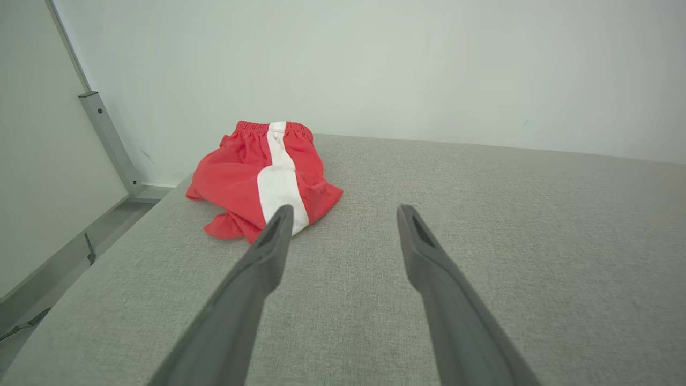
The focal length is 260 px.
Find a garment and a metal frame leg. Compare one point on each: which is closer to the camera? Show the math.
Garment: pixel (231, 171), depth ≈ 27.9 cm
Metal frame leg: pixel (107, 139), depth ≈ 67.7 cm
Depths: 27.9 < 67.7
Closer to the camera: garment
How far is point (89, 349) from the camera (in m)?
0.180
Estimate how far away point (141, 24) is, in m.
0.569
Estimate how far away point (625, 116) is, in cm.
56.4
